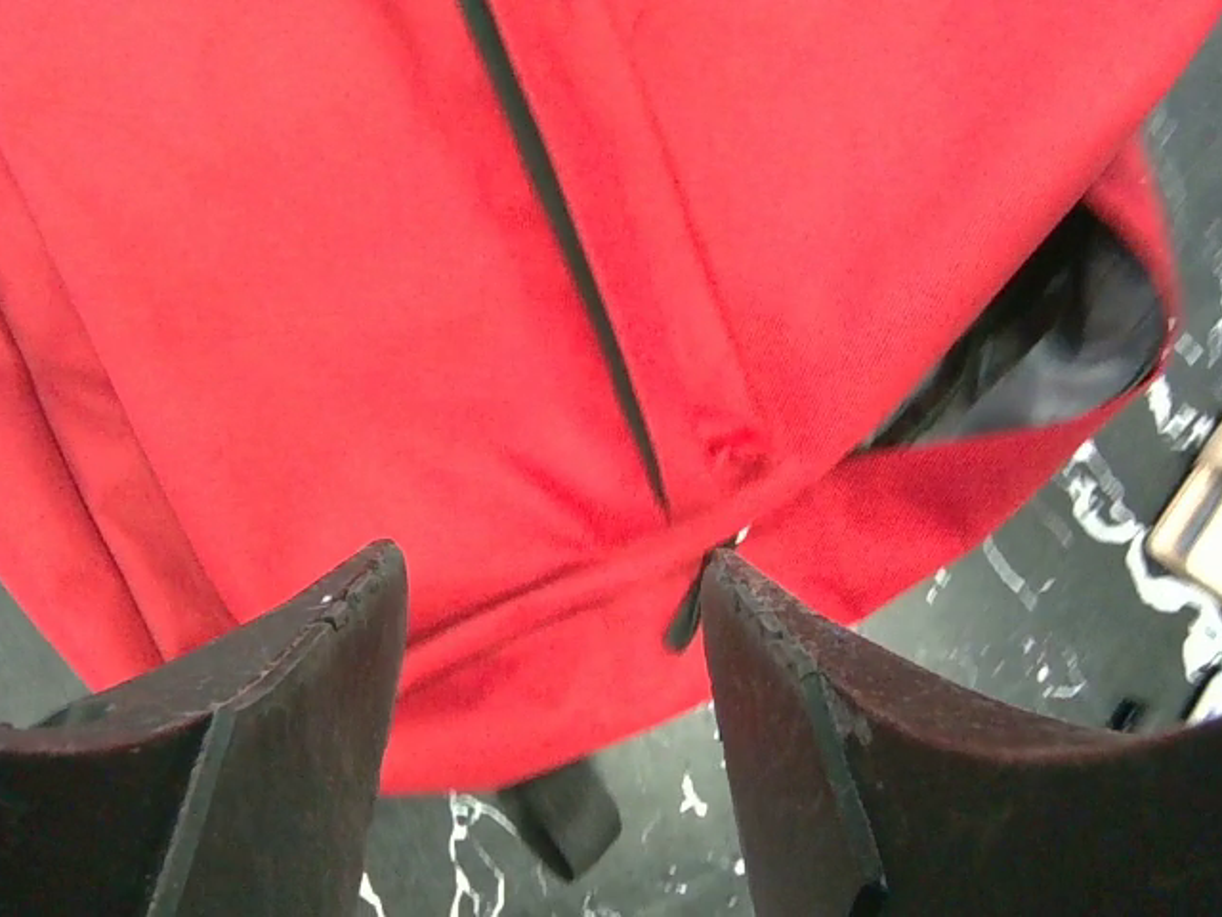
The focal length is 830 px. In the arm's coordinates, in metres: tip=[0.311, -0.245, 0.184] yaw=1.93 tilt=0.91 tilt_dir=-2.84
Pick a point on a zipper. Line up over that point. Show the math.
Zipper: pixel (642, 444)
Going straight down, the gripper lands at: (526, 532)
Offset right in the picture ≈ 0.037 m
Offset up in the picture ≈ 0.029 m
Picture right, in the arm's axes = (cos(yaw), sin(yaw)) = (cos(1.93), sin(1.93)) = (-0.352, 0.936)
Picture up, in the arm's axes = (-sin(yaw), cos(yaw)) = (-0.936, -0.352)
Move = offset right × picture right + offset up × picture up = 0.037 × (-0.352, 0.936) + 0.029 × (-0.936, -0.352) = (-0.040, 0.024) m
New position = tip + move = (0.311, -0.245) + (-0.040, 0.024) = (0.271, -0.221) m
Length of the move = √((-0.040)² + 0.024²) = 0.047 m
Already lined up (within 0.02 m)? 0.047 ≥ 0.02, so no
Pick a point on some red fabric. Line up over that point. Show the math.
Red fabric: pixel (210, 310)
Going straight down, the gripper lands at: (526, 532)
Offset right in the picture ≈ -0.100 m
Offset up in the picture ≈ 0.070 m
Picture right, in the arm's axes = (cos(yaw), sin(yaw)) = (cos(1.93), sin(1.93)) = (-0.352, 0.936)
Picture up, in the arm's axes = (-sin(yaw), cos(yaw)) = (-0.936, -0.352)
Move = offset right × picture right + offset up × picture up = -0.100 × (-0.352, 0.936) + 0.070 × (-0.936, -0.352) = (-0.030, -0.118) m
New position = tip + move = (0.311, -0.245) + (-0.030, -0.118) = (0.281, -0.363) m
Length of the move = √((-0.030)² + (-0.118)²) = 0.122 m
Already lined up (within 0.02 m)? 0.122 ≥ 0.02, so no
